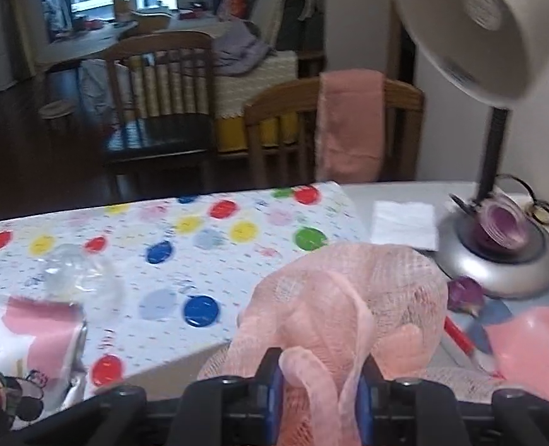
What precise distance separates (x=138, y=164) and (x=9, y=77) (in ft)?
11.95

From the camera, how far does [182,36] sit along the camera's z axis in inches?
67.66

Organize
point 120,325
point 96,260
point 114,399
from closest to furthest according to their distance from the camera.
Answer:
point 114,399 < point 120,325 < point 96,260

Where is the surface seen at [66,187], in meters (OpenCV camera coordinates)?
(-1.092, -0.193, 2.296)

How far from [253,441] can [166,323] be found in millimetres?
425

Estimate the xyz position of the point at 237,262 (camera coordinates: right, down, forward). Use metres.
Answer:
(-0.046, 0.049, 0.579)

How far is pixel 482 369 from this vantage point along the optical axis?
307 millimetres

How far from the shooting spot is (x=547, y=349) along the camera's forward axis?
40.3cm

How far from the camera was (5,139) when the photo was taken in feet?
9.82

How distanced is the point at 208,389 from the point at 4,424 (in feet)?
0.39

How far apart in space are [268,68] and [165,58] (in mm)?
428

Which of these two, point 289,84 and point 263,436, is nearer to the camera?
point 263,436

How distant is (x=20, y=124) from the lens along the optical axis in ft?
10.47

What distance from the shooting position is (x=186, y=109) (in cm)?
188.2

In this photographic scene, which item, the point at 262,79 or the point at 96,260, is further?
the point at 262,79

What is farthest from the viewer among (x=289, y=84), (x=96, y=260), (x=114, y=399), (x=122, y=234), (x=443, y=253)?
(x=289, y=84)

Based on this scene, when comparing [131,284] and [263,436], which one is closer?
[263,436]

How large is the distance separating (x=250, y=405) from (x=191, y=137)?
165.0 centimetres

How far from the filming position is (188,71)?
5.948ft

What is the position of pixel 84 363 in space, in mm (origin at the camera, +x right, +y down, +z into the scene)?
(-206, 146, 458)

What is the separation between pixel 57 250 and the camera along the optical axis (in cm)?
62.5

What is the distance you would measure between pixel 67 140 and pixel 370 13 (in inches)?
79.42

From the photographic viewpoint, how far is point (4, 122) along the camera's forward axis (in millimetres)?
3325
